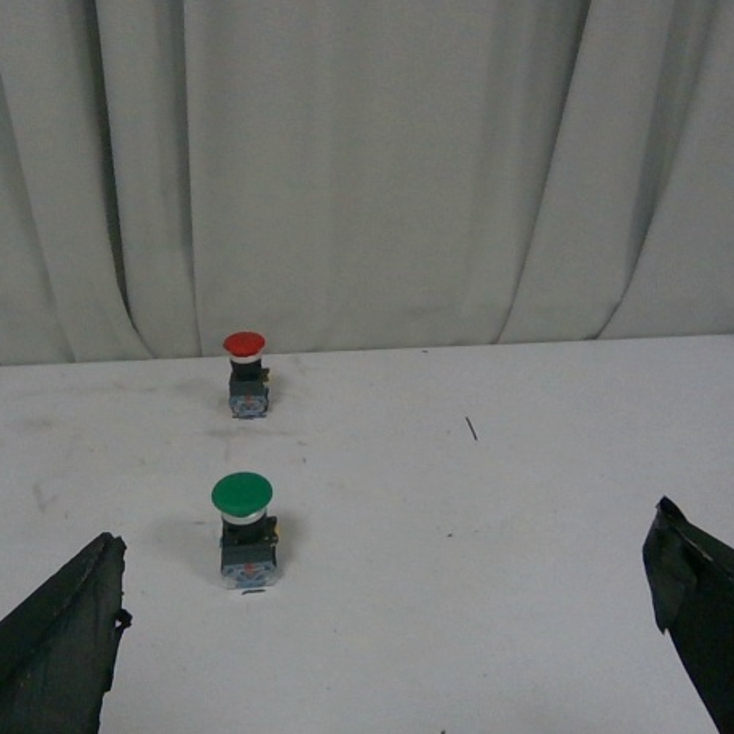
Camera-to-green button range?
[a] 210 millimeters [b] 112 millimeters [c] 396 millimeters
[c] 396 millimeters
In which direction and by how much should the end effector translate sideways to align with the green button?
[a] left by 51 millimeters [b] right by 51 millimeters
[a] left by 51 millimeters
